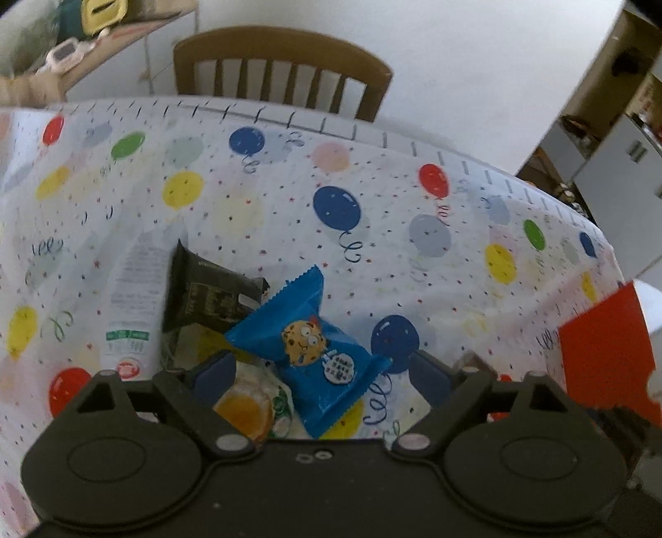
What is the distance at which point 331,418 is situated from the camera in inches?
6.80

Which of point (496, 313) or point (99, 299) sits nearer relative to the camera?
point (99, 299)

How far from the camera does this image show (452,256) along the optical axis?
0.271 meters

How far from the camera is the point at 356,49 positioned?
1.518ft

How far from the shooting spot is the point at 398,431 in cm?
18.5

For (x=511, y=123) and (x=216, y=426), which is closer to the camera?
(x=216, y=426)

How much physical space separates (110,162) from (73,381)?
0.224 meters

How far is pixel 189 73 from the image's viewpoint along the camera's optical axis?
0.483 meters

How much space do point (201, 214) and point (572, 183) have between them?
269.7 centimetres

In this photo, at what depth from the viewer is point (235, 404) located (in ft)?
0.486

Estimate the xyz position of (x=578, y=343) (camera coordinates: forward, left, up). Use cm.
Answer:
(22.4, -25.0, -6.1)

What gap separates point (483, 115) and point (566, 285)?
86.7 cm

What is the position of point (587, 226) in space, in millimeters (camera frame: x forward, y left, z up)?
(383, -453, 97)

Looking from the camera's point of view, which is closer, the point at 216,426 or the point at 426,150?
the point at 216,426

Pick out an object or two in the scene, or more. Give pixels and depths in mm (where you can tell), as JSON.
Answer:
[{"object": "balloon tablecloth", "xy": [372, 248], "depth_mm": 255}, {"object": "black packet", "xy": [207, 298], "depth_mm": 161}, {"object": "clear printed wrapper", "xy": [133, 315]}, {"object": "blue cookie packet", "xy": [315, 348], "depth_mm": 166}]

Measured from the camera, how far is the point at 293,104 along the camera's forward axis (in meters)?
0.615

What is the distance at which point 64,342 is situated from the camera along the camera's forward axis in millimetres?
157

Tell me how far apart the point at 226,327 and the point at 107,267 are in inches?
4.79
